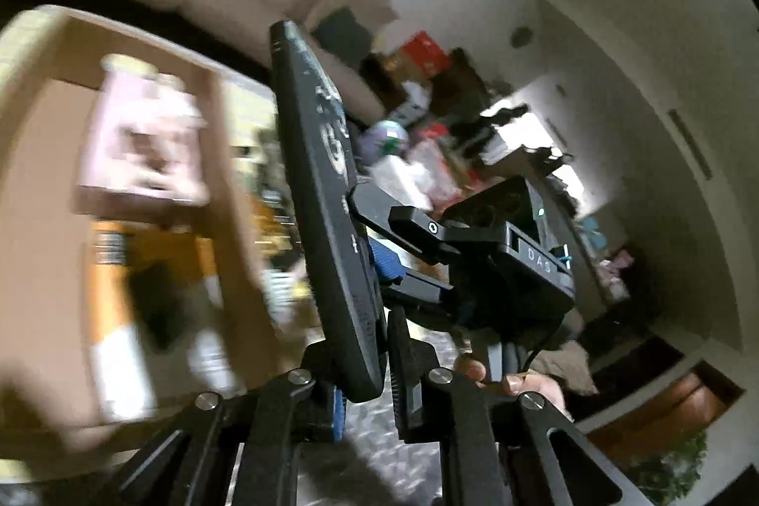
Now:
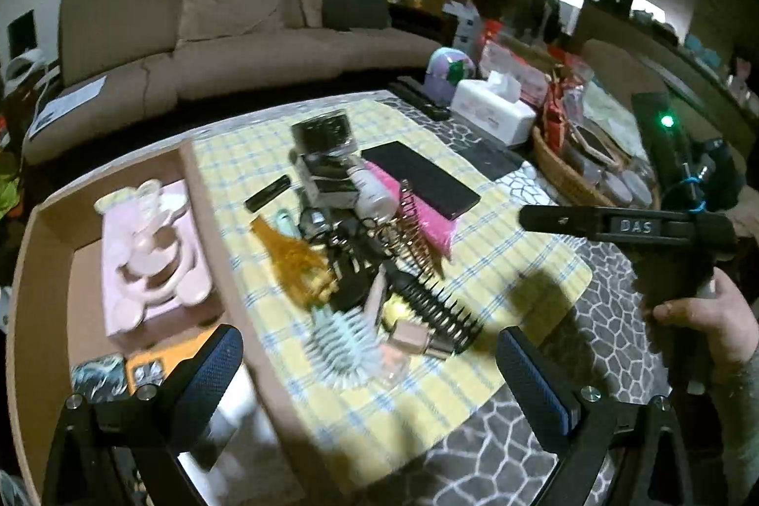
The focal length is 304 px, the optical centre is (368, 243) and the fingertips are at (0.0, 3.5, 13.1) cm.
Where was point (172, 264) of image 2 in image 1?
[172, 160]
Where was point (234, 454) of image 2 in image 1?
[186, 344]
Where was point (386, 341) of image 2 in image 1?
[293, 306]
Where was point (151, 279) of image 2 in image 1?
[155, 162]
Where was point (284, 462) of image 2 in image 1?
[227, 364]
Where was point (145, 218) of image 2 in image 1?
[165, 107]
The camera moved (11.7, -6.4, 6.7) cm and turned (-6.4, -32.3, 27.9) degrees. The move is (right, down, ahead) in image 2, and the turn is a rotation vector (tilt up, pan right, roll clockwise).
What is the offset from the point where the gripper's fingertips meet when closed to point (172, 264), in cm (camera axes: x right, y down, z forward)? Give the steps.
In image 1: (172, 160)
Lens distortion: large, but it has little effect on this depth
Without the rotation = (172, 160) rotated by (6.4, 32.3, -27.9) degrees = (338, 190)
Parallax in x = 338 - 172 = 166 px
Pixels from centre = 338 - 368 = -30 px
Depth = (focal length · move right - pixels from centre · move ahead) / parallax = (304 · 11.7 - (-30) · 6.7) / 166 = (3556.8 - (-201)) / 166 = 3757.8 / 166 = 22.6 cm
Right of the camera ≈ -17.2 cm
Down from the camera ≈ 1.9 cm
Offset = (right, down, depth) - fingertips = (-17.2, 1.9, 22.6) - (0.0, 3.5, 13.1) = (-17.2, -1.6, 9.5) cm
Between the fingers? no
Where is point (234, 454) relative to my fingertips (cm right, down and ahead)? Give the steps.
In image 1: (186, 344)
Lens distortion: too large to triangulate
Depth by eye ≈ 14.9 cm
Right of the camera ≈ -8.8 cm
Down from the camera ≈ 13.8 cm
Offset = (right, down, depth) - fingertips = (-8.8, 13.8, 14.9) - (0.0, 3.5, 13.1) = (-8.8, 10.3, 1.8) cm
Between the fingers? no
